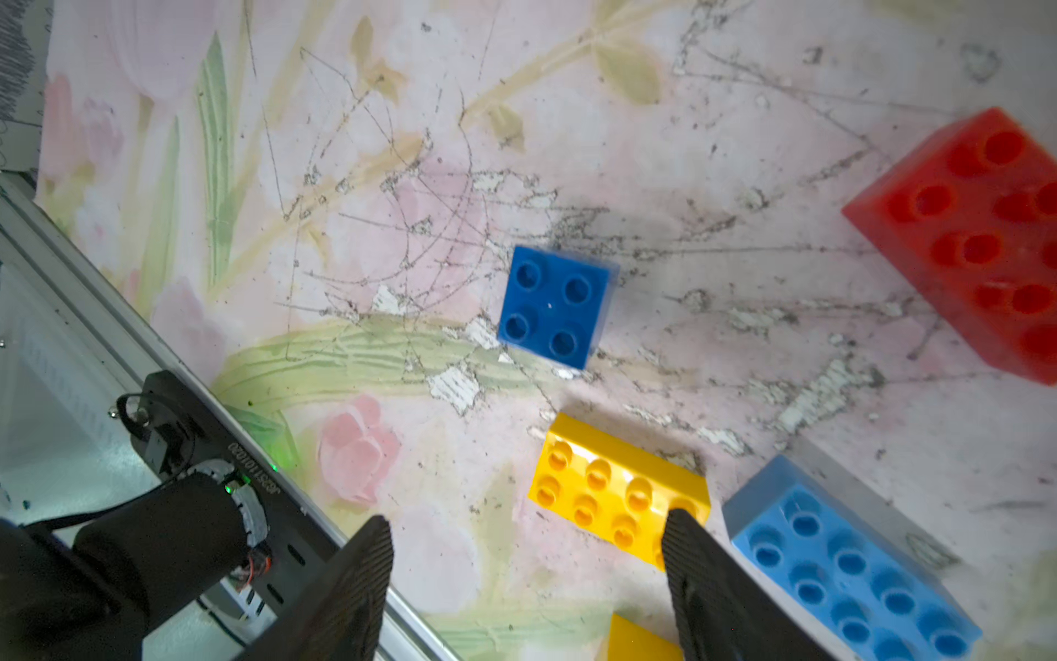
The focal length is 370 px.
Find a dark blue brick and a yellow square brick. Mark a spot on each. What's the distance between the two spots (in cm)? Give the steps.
Dark blue brick: pixel (559, 290), depth: about 11.7 cm
Yellow square brick: pixel (600, 480), depth: about 14.3 cm
Gap in the image plane: about 6.9 cm
Depth gap = 14.3 - 11.7 = 2.6 cm
Straight-line distance = sqrt(gap in the image plane^2 + depth gap^2) = sqrt(6.9^2 + 2.6^2) = 7.4 cm
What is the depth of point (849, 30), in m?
0.113
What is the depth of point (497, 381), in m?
0.174
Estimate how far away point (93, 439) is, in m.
0.288
